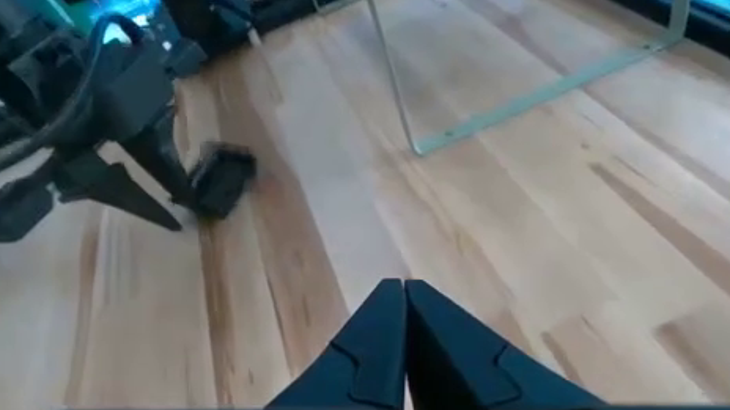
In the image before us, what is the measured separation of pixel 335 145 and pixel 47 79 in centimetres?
20.8

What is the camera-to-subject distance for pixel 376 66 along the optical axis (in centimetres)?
49.1

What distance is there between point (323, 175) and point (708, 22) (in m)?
0.31

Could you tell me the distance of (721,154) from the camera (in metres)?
0.31

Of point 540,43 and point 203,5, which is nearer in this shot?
point 540,43

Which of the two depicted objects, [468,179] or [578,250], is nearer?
[578,250]

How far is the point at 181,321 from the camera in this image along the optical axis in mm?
335

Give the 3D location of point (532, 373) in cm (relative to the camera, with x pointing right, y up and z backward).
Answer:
(2.1, -2.2, -6.5)

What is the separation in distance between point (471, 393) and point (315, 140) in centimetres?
38.8

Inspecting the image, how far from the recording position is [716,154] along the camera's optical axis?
31.1 cm

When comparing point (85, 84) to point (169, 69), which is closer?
point (85, 84)

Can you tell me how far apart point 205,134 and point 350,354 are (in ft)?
1.50

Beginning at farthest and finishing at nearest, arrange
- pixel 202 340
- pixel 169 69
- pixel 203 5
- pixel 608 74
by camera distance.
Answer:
1. pixel 203 5
2. pixel 608 74
3. pixel 169 69
4. pixel 202 340

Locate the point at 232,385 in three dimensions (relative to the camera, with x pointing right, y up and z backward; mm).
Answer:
(-76, -104, -290)

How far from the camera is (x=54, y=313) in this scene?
1.227ft

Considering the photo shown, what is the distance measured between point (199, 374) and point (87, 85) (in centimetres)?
17.8

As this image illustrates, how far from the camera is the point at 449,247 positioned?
1.044 ft

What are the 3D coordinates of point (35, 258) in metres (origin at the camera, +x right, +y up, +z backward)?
(-0.280, -0.046, -0.428)

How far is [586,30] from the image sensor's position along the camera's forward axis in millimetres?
439

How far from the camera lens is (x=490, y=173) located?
0.35m

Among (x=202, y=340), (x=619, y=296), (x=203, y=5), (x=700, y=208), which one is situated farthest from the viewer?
(x=203, y=5)

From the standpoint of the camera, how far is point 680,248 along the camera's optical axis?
0.902ft

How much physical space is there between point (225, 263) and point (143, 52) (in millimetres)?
150
